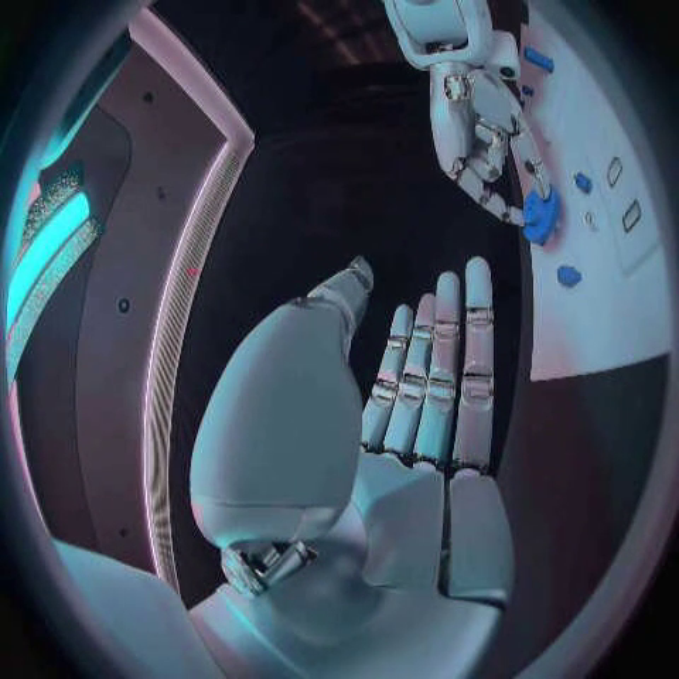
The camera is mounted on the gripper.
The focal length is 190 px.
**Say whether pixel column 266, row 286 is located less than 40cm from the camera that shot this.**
no

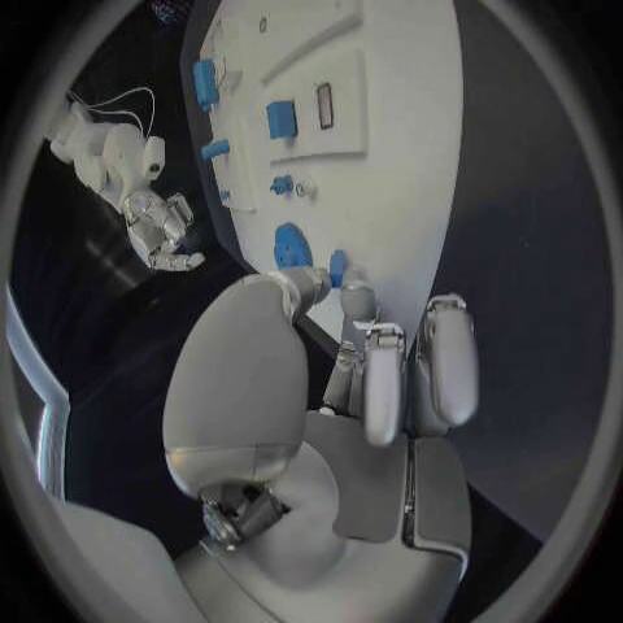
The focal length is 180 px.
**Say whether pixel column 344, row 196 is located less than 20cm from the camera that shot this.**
yes

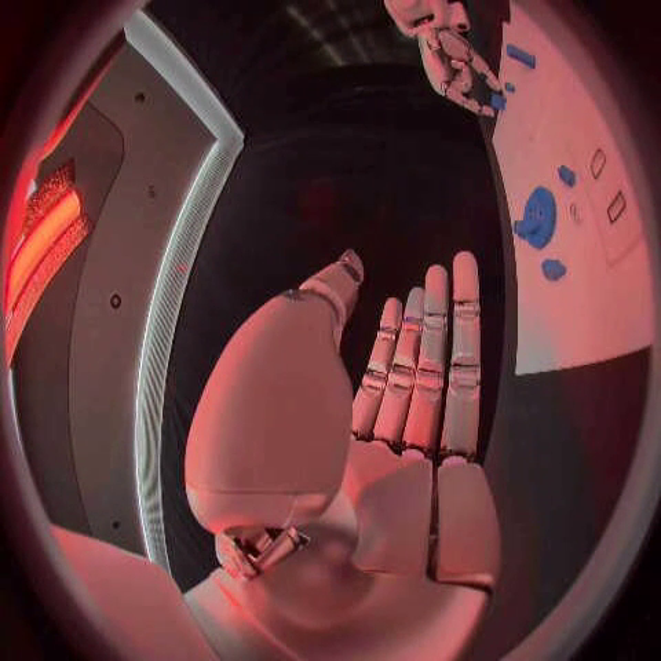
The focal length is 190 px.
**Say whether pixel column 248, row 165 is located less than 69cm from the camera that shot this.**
no

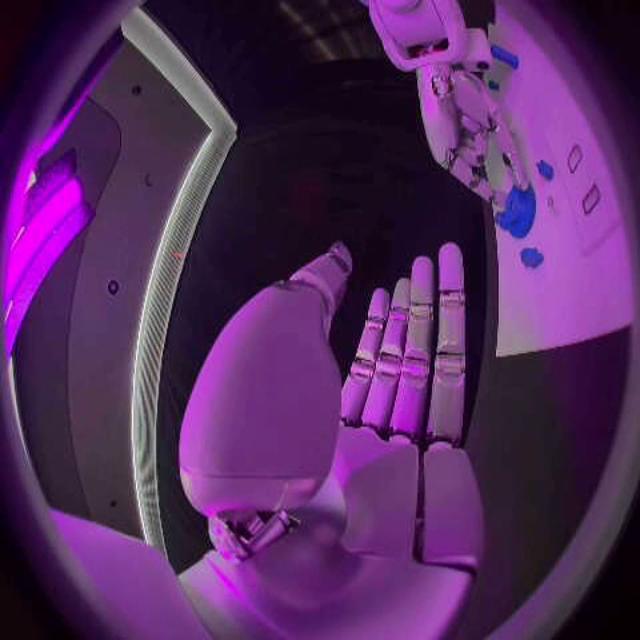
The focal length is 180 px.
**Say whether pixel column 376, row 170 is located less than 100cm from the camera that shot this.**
yes

